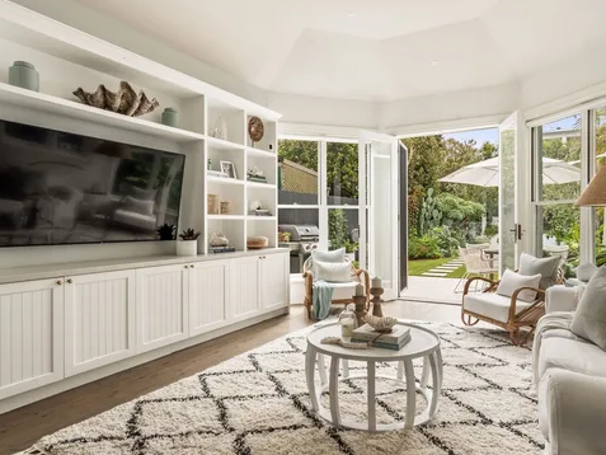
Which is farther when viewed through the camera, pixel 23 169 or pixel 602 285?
pixel 23 169

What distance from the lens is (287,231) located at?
239 inches

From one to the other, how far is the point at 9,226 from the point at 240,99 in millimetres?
2615

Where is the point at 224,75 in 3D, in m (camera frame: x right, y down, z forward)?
(-0.88, -1.72, 5.10)

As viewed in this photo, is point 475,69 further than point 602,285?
Yes

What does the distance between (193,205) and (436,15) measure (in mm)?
3278

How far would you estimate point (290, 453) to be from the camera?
6.96 feet

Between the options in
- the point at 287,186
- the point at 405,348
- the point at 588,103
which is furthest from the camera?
the point at 287,186

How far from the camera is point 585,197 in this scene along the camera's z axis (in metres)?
3.28

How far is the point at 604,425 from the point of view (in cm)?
125

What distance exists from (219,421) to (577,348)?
1974 millimetres

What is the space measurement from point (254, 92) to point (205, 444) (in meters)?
4.34

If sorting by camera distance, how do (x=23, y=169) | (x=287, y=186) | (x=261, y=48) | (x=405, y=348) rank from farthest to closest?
(x=287, y=186)
(x=261, y=48)
(x=23, y=169)
(x=405, y=348)

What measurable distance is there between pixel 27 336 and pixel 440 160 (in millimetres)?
9275

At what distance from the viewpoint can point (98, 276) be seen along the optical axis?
10.6ft

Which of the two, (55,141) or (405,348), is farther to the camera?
(55,141)

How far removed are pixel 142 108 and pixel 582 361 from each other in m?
3.63

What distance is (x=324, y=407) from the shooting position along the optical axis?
262cm

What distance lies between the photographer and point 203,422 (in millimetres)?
2473

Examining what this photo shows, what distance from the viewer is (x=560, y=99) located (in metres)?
4.55

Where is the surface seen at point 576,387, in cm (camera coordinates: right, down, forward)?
(84, 49, 131)

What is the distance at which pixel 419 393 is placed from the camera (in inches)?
109

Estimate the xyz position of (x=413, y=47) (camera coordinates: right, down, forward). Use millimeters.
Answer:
(1362, -2207, 5361)
